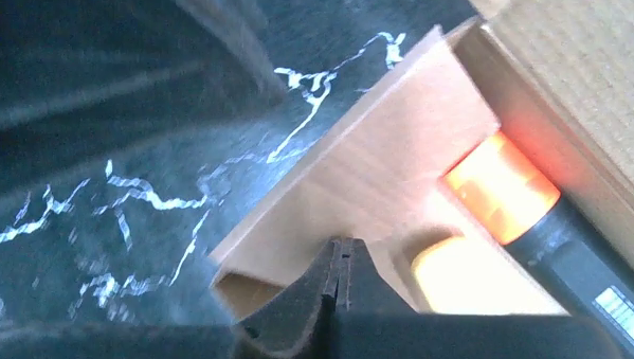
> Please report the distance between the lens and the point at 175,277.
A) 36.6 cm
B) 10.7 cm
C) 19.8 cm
C)
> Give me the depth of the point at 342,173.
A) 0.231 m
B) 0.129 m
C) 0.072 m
B)
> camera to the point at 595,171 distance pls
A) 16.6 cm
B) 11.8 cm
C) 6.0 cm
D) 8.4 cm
B)
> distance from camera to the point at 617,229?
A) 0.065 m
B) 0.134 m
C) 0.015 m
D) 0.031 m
B)
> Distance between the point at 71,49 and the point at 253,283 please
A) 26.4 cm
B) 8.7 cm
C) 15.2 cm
B)
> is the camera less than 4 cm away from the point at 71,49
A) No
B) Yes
A)
